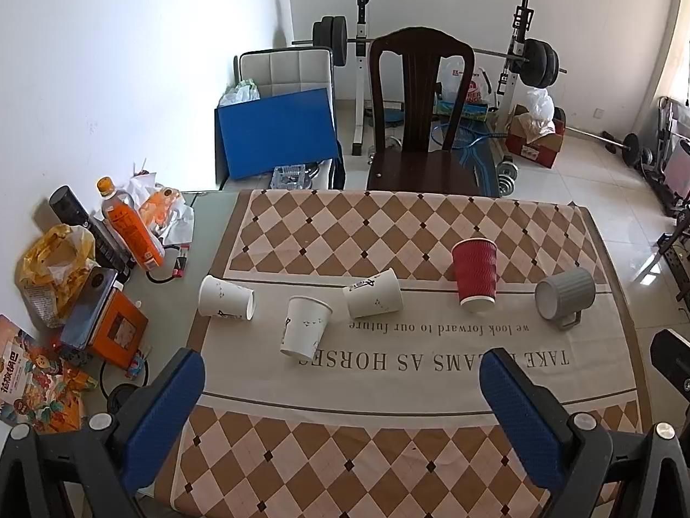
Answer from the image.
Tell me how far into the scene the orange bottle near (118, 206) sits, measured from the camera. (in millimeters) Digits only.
516

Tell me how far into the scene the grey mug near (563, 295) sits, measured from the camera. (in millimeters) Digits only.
500

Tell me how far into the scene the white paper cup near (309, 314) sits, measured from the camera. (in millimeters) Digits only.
518

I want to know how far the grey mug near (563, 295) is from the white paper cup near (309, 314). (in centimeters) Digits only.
44.7

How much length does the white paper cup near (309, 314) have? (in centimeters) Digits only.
9.5

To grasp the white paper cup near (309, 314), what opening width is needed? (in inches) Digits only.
2.4

